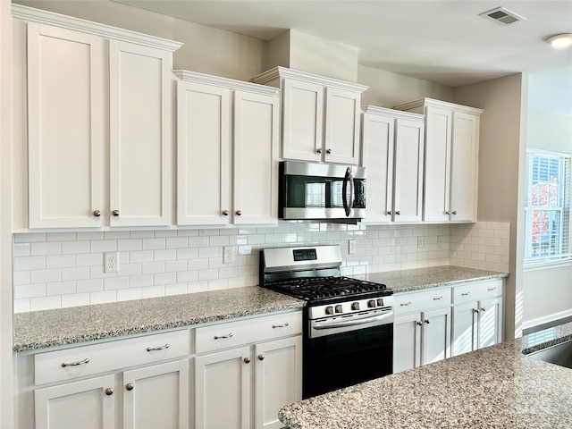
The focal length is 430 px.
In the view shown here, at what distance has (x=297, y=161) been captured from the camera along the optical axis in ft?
9.90

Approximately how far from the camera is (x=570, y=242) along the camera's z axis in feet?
19.9

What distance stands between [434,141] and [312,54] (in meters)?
1.48

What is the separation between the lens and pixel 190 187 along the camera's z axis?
260 centimetres

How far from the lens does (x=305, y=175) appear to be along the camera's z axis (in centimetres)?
301

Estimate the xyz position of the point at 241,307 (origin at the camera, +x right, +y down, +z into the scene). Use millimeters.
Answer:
(-258, 544, 2518)

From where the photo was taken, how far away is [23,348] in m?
1.87

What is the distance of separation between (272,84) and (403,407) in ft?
7.59

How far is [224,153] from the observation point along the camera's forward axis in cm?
273

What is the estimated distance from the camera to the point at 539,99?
497 centimetres

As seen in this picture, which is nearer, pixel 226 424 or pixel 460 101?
pixel 226 424

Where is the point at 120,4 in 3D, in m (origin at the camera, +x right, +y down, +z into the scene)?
(-1.02, -1.29, 2.66)

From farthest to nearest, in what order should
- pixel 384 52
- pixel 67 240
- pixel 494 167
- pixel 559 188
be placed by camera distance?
pixel 559 188 > pixel 494 167 > pixel 384 52 > pixel 67 240

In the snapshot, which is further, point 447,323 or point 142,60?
point 447,323

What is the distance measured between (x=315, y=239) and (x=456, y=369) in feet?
6.79

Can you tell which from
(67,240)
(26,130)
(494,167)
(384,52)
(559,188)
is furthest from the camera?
(559,188)

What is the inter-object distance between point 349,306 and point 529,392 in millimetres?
1562

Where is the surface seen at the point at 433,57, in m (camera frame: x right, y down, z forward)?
(1.23, -1.31, 3.60)

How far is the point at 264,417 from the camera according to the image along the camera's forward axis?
102 inches

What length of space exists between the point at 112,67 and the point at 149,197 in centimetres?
72

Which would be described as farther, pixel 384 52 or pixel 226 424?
pixel 384 52

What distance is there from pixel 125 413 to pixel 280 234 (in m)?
1.64

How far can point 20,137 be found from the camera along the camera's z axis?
210 centimetres
